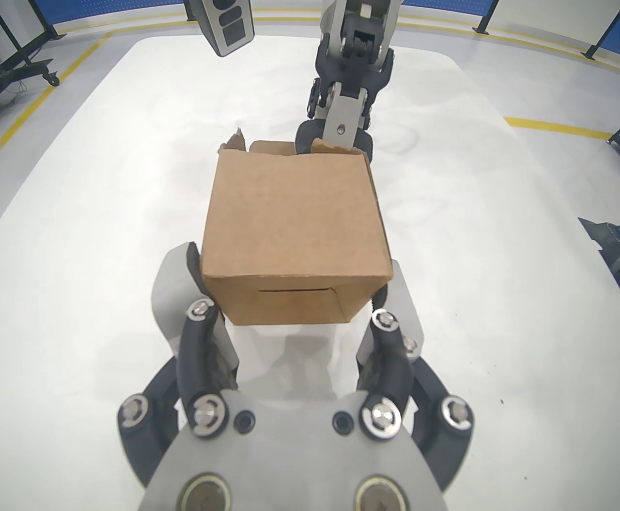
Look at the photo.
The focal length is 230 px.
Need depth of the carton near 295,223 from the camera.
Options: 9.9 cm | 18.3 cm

9.9 cm

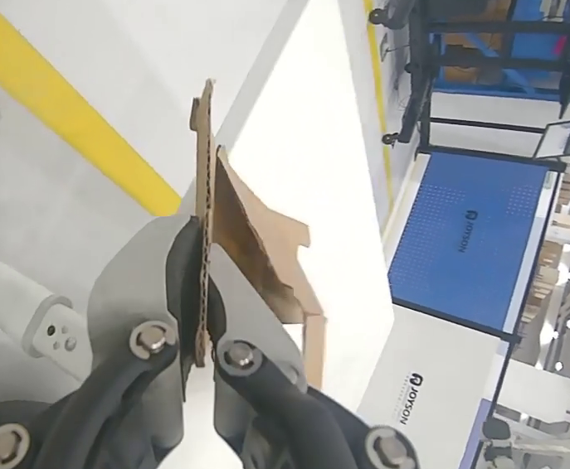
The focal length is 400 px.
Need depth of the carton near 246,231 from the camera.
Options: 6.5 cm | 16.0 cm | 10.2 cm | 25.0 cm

16.0 cm

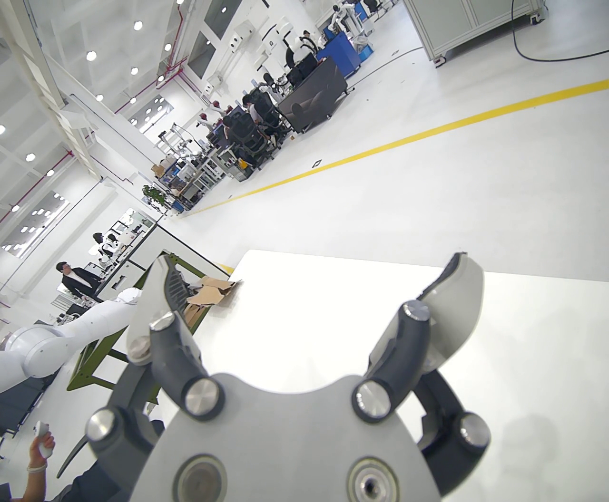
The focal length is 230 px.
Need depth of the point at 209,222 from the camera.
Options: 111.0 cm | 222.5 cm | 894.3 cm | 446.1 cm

446.1 cm

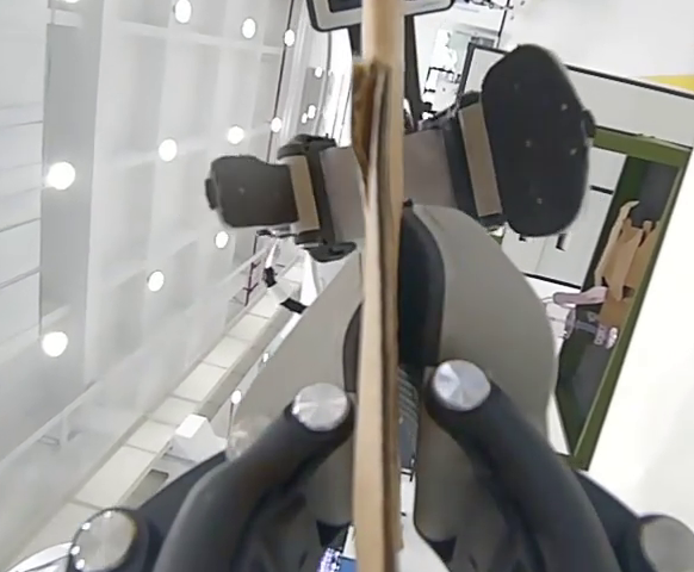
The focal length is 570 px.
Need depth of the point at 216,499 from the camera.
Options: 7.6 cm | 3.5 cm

7.6 cm

